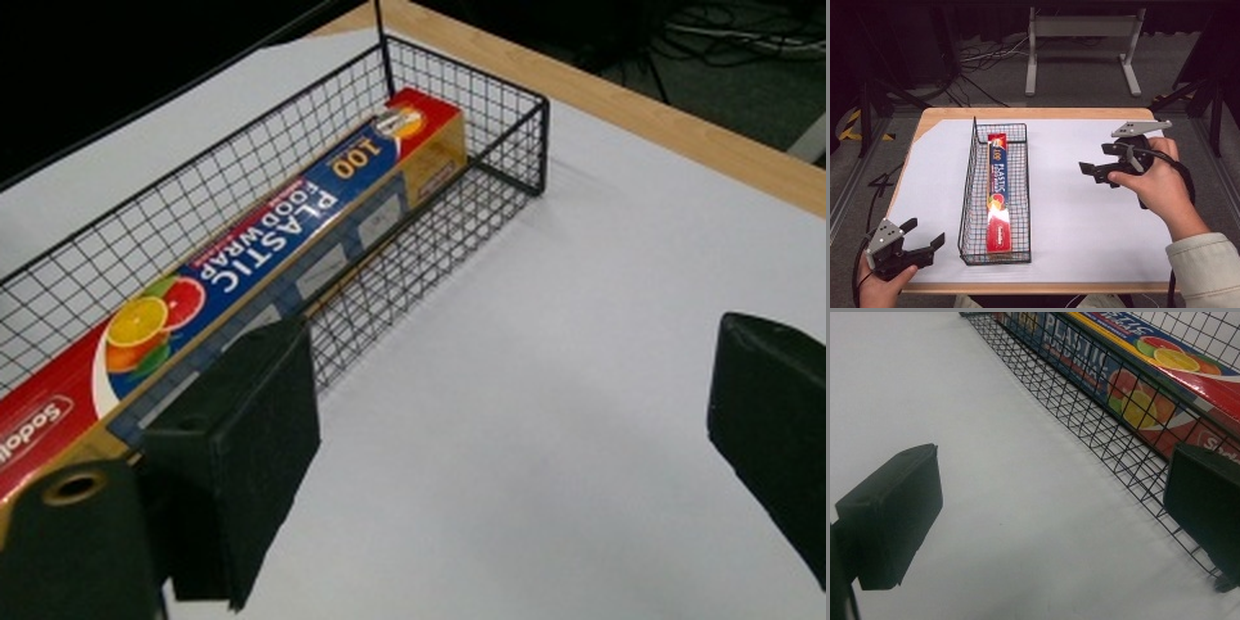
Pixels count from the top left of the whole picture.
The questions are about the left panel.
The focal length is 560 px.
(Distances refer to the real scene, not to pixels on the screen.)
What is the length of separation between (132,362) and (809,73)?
5.989 ft

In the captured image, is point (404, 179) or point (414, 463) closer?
point (414, 463)

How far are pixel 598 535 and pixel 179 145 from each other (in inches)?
17.16

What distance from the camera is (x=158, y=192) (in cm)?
45.3

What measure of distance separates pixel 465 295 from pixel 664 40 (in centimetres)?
164.0

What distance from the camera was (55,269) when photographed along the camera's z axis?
41.5 cm

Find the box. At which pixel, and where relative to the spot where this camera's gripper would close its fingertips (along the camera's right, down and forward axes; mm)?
[218,297], offset (-120, -12, 190)

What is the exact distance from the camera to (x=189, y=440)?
0.207 ft

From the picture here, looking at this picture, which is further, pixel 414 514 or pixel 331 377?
pixel 331 377

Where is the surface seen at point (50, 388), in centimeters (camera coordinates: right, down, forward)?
(-17.1, 3.7, 28.2)

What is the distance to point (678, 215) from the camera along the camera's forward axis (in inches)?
14.60

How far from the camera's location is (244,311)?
30.5 centimetres

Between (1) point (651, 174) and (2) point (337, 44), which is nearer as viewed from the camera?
(1) point (651, 174)

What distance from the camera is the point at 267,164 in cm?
45.9

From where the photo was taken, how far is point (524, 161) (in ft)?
1.38

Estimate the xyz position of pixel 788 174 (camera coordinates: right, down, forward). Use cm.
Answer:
(28.8, -10.4, 40.3)

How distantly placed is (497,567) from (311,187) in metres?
0.23

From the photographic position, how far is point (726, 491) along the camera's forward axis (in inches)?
10.38

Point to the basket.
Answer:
(488, 143)
